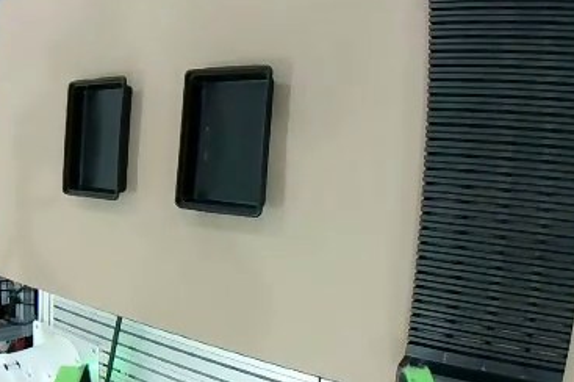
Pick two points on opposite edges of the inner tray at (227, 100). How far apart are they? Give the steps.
Actual span ≈ 19.2 cm
Edges: (219, 214), (231, 67)
Span in pixels = sqrt((231 - 219)^2 + (214 - 67)^2) = 147 px
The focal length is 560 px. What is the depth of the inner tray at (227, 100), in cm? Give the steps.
Distance = focal length * actual span / span in pixels = 560 * 19.2 / 147 = 73.1 cm
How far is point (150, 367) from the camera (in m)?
1.05
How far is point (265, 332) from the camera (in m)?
0.73
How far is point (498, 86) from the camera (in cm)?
52.0
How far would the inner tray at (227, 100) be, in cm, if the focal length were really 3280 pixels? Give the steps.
Distance = focal length * actual span / span in pixels = 3280 * 19.2 / 147 = 428.4 cm
